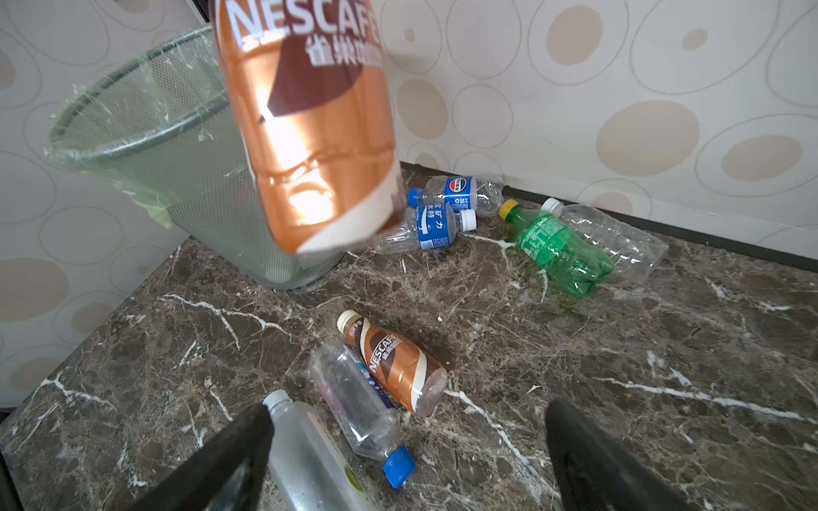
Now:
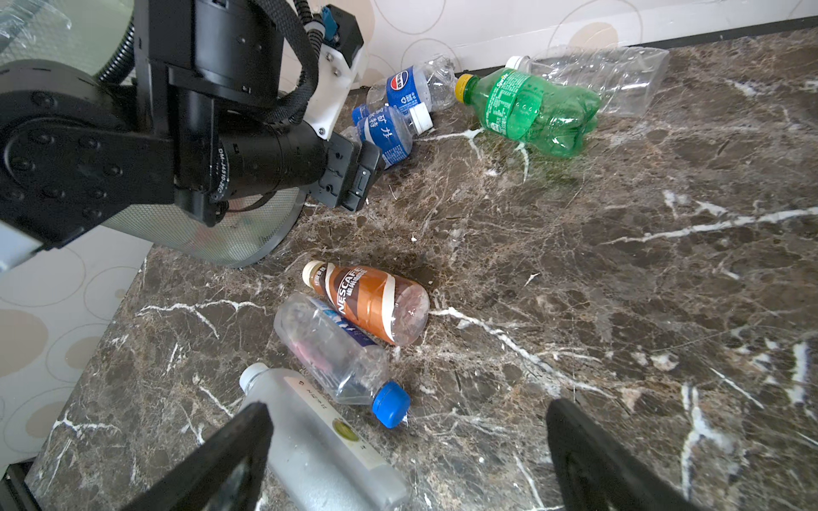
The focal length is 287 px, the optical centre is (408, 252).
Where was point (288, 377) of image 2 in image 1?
[310, 413]
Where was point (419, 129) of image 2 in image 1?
[465, 228]
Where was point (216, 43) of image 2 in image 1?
moved
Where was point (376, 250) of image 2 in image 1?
[405, 317]
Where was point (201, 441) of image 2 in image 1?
[200, 445]
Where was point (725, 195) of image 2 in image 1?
[692, 370]
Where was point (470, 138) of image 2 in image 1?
[503, 248]
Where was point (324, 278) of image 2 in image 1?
[360, 332]
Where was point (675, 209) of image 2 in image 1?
[654, 369]
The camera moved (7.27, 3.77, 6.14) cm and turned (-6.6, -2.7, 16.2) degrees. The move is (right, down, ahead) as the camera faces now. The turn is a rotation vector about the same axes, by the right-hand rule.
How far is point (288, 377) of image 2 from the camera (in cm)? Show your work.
Match in image 1: (310, 413)
Lens distortion: small, but non-square pixels can throw off triangulation
Estimated depth ≈ 29.3 cm
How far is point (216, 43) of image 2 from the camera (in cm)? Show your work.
Match in image 1: it moved, so can't triangulate
Estimated depth ≈ 14.9 cm
